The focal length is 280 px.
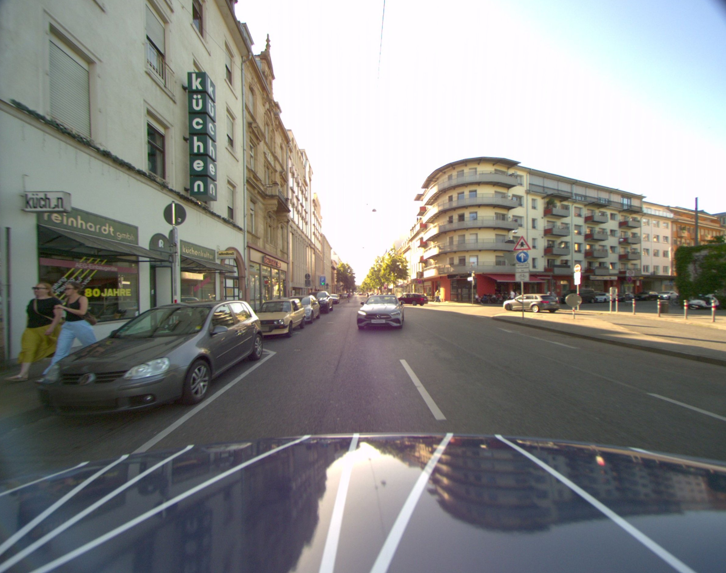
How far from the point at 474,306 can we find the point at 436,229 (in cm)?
1479

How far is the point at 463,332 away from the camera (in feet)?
34.6

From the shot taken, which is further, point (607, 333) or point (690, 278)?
point (690, 278)

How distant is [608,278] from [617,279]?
2.70 meters

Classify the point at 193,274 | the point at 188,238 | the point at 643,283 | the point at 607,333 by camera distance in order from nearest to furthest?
the point at 607,333 → the point at 188,238 → the point at 193,274 → the point at 643,283

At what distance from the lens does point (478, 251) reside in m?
35.8

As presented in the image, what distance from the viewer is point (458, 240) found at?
121ft

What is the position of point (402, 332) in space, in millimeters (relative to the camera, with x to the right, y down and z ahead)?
(1499, 1771, 10601)

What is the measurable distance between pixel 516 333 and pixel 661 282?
69.5 m

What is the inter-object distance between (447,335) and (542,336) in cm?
349

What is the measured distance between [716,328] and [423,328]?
11.9 metres

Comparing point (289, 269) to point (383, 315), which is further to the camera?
point (289, 269)

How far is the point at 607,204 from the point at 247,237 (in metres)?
55.8

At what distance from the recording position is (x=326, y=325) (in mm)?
13950

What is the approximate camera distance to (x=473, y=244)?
3470 centimetres

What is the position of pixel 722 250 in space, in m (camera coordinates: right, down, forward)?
(26.99, -2.66, 21.56)

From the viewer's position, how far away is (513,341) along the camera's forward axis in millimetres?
8783

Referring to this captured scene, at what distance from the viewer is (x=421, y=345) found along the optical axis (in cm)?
813

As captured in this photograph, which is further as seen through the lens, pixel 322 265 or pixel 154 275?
pixel 322 265

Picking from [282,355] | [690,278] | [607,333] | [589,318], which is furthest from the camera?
[690,278]

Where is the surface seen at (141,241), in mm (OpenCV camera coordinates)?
(-7007, -1408, 8597)

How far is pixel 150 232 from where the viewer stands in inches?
354

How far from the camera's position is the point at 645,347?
24.7 ft
